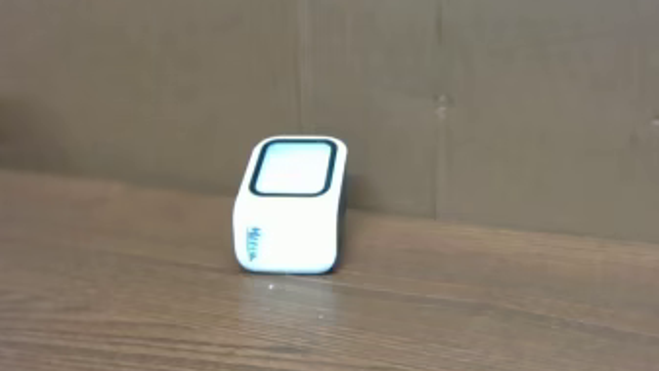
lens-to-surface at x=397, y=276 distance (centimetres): 53.6
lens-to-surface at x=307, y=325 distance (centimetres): 47.2
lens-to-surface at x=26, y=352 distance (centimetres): 45.3
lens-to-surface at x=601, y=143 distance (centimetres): 56.4
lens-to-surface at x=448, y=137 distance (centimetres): 62.3
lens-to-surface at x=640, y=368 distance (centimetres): 40.2
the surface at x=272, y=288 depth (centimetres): 52.8
